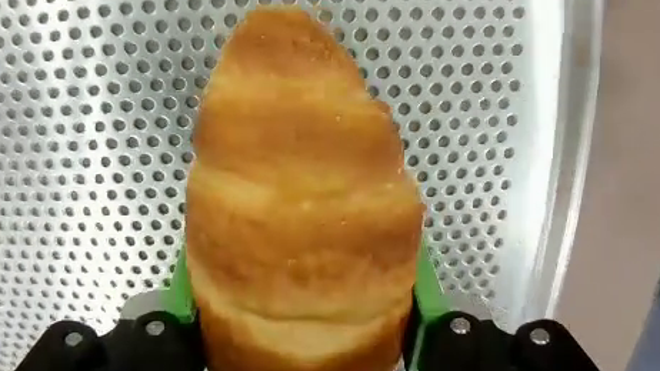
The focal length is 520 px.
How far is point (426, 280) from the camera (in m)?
0.116
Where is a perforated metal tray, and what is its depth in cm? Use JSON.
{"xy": [36, 29], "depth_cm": 17.1}
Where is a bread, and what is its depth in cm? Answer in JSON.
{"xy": [306, 207], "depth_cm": 9.5}
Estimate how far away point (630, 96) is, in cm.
19.7
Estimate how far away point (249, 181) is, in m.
0.098
